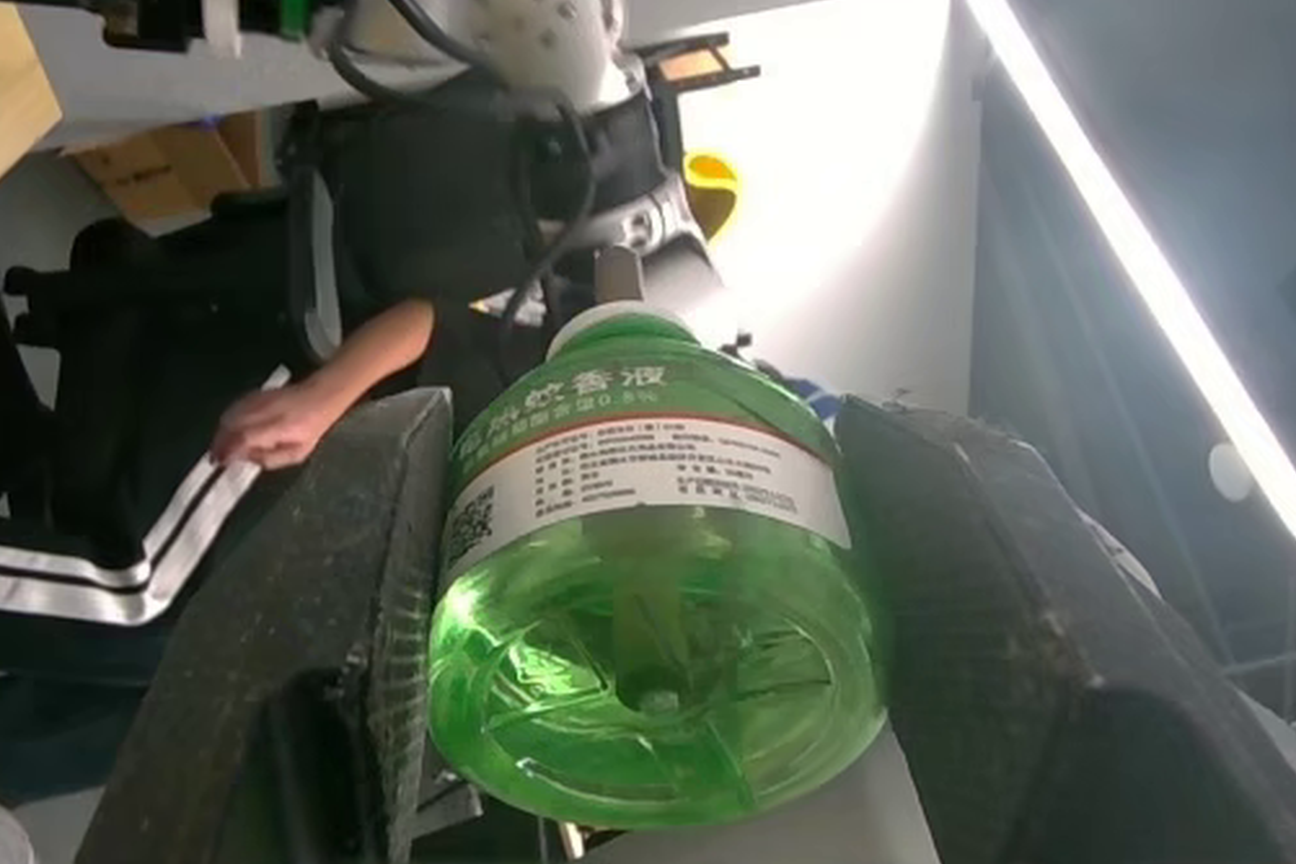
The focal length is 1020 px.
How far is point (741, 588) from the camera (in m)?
0.082
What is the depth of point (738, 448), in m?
0.087
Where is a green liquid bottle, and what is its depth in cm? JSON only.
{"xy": [650, 619], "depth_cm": 8.4}
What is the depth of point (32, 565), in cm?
86.3
